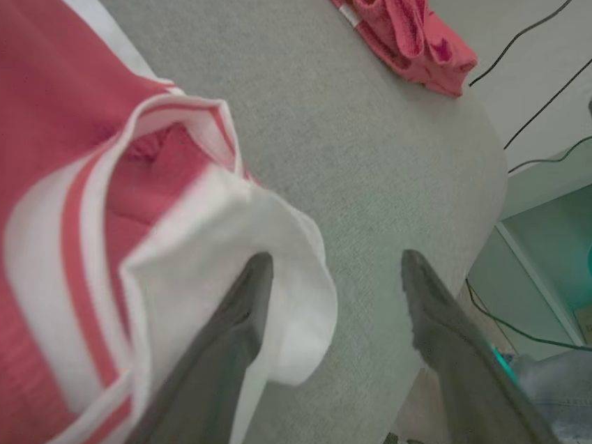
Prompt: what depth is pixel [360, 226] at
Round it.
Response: That's 24 cm.

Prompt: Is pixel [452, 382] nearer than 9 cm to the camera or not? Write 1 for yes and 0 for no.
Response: 1

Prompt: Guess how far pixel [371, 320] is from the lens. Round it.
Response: Pixel [371, 320] sits about 21 cm away.

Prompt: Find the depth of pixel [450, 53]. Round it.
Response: I'd estimate 30 cm.

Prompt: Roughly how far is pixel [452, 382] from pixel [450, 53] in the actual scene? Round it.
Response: ~32 cm

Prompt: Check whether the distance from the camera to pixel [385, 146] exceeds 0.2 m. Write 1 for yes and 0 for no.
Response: 1

